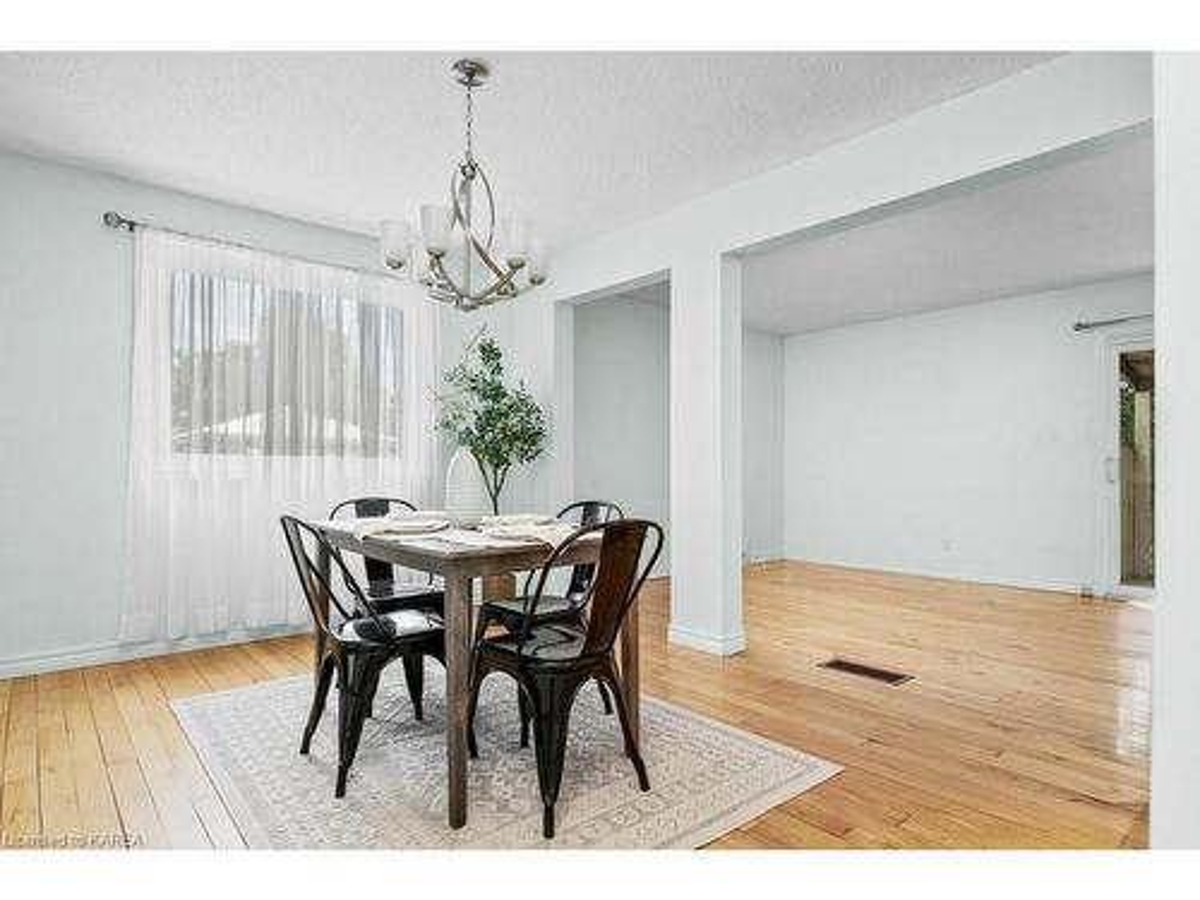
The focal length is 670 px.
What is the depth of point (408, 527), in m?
2.400
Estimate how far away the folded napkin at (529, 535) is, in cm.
243.1
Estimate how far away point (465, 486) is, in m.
2.629
